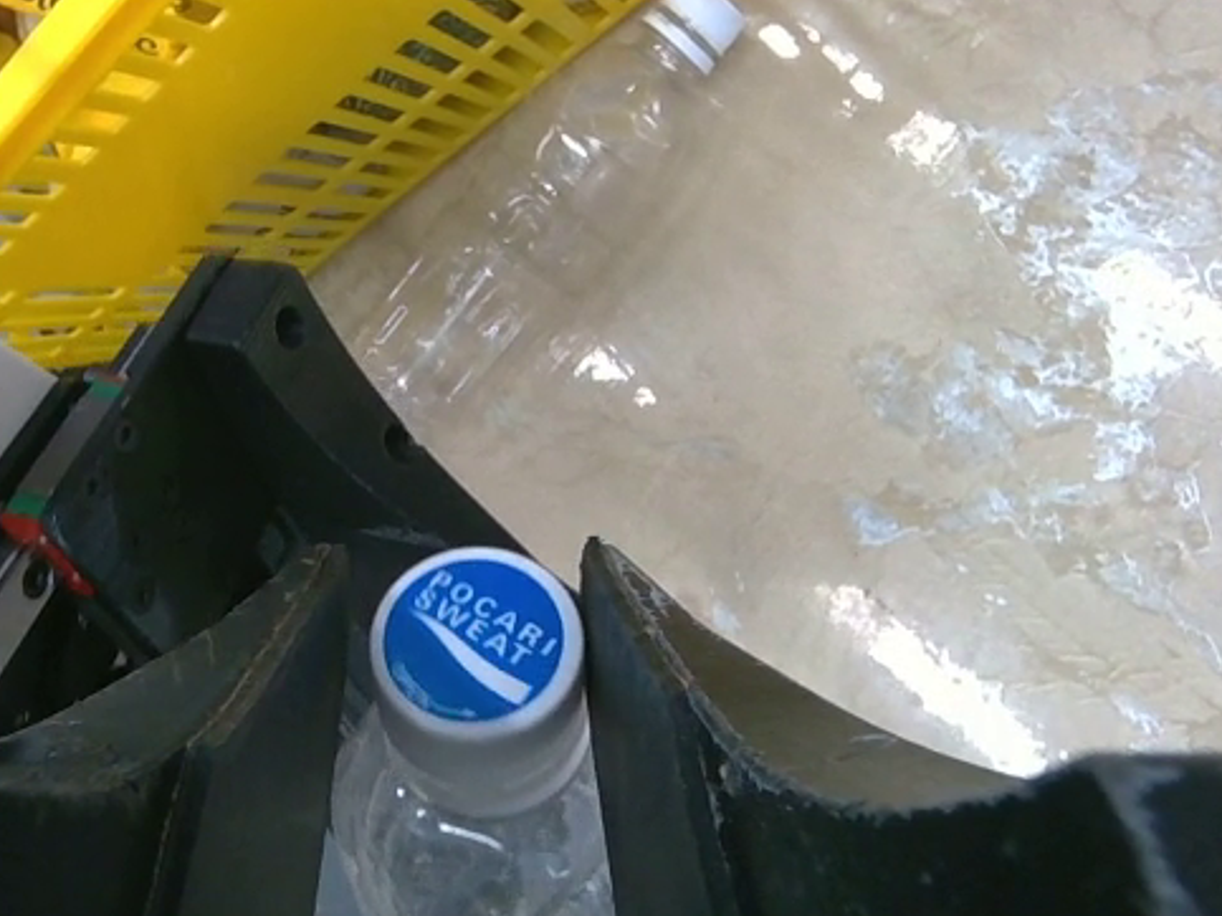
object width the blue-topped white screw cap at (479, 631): 27 millimetres.
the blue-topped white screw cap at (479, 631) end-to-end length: 40 millimetres.
